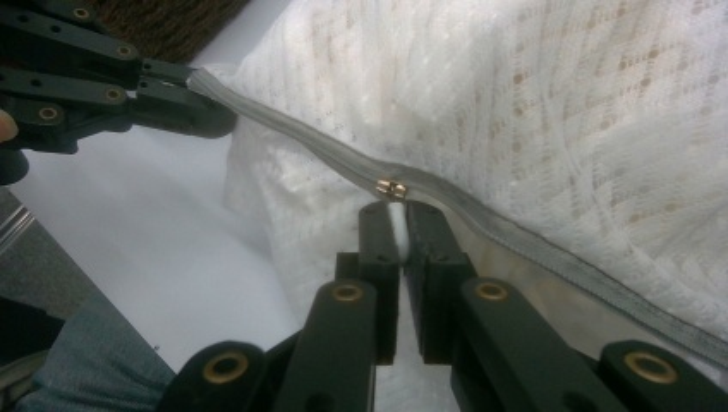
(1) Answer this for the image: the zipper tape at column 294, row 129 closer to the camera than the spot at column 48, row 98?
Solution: yes
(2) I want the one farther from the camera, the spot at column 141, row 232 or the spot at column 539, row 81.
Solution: spot at column 141, row 232
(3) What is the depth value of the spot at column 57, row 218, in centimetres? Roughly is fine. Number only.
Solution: 27
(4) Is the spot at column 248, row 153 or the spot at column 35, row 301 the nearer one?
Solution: spot at column 248, row 153
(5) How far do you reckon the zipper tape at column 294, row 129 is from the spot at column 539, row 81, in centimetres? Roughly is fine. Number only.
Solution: 7
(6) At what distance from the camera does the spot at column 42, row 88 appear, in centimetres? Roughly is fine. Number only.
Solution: 13
